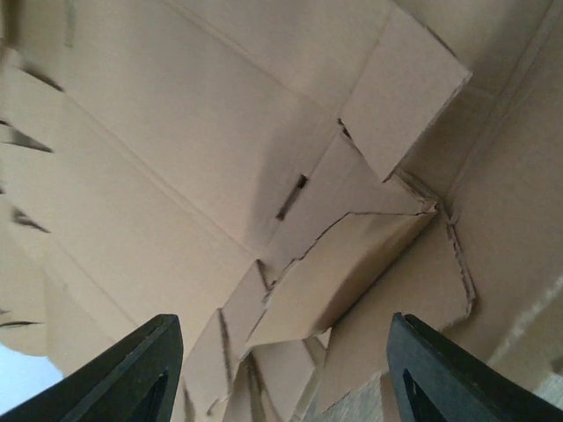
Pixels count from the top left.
Tell me if point (x=307, y=152) is nearer to the camera than 6.7 cm. nope
Tell me if point (x=139, y=26) is nearer to the camera than 40 cm. yep
Tell me if point (x=69, y=362) is nearer to the camera than 18 cm. nope
